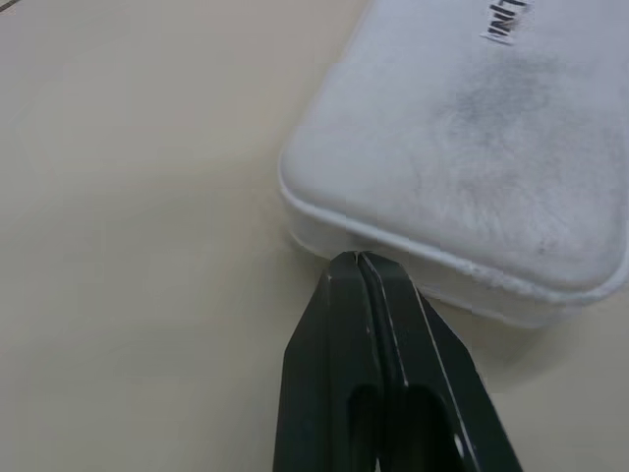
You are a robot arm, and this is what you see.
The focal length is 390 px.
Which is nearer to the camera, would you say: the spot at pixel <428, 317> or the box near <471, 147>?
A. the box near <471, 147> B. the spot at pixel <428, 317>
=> B. the spot at pixel <428, 317>
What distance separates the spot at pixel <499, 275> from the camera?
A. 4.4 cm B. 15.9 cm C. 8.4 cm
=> C. 8.4 cm
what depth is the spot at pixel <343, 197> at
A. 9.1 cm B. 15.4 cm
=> A. 9.1 cm
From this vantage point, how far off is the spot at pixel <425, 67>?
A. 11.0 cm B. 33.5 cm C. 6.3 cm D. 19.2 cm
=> A. 11.0 cm
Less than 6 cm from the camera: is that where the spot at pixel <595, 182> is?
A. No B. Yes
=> A. No
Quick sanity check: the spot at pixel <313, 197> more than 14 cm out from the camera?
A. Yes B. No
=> B. No
